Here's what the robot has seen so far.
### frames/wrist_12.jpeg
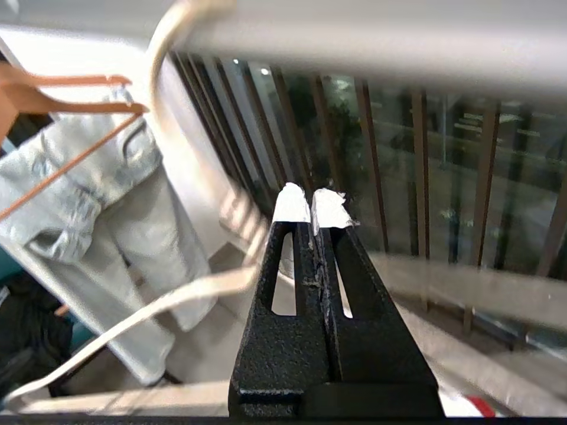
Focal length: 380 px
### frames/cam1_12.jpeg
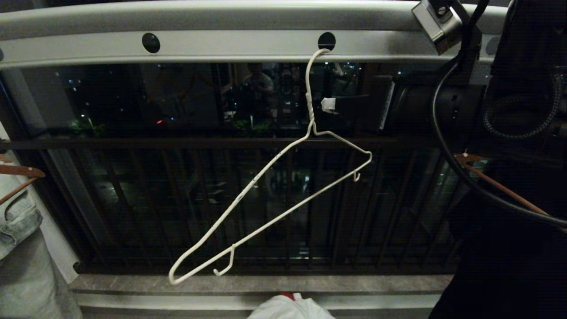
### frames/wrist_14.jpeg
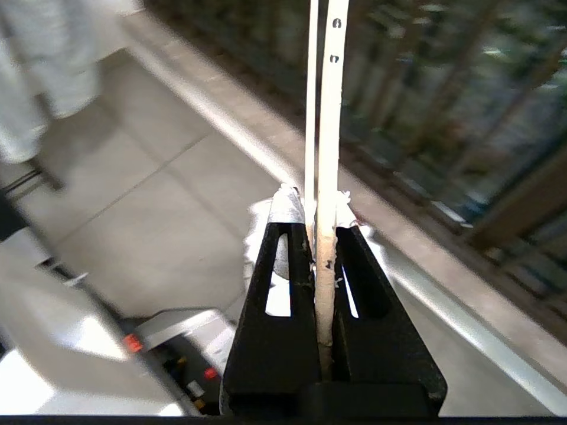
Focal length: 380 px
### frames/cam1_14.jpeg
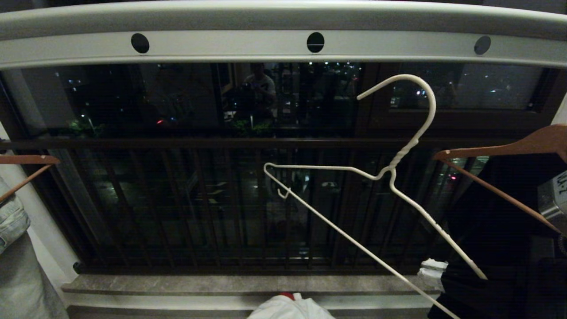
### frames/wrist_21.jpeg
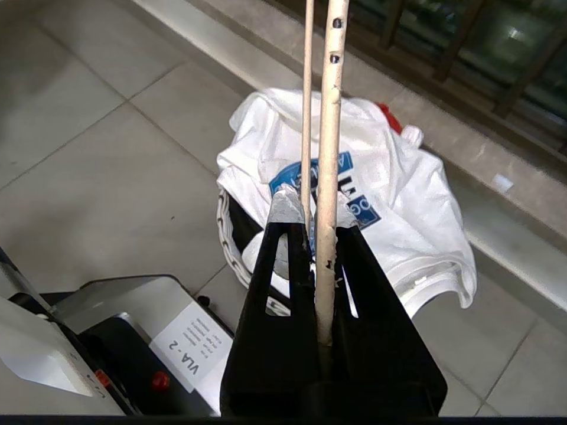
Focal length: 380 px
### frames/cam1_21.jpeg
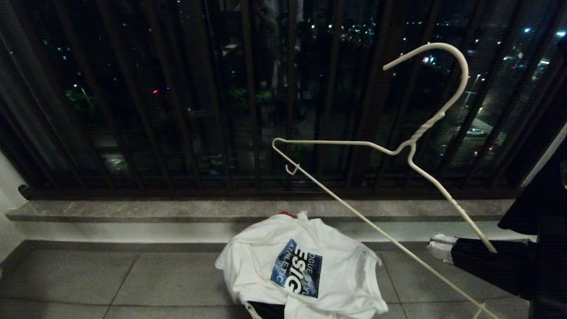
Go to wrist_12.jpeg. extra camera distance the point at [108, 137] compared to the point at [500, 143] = 194 millimeters
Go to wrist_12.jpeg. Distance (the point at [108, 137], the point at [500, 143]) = 764 millimeters
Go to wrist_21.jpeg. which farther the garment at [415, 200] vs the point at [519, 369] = the point at [519, 369]
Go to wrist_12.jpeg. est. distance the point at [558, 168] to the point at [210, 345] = 1468 millimeters
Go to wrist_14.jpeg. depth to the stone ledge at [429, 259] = 1119 millimeters
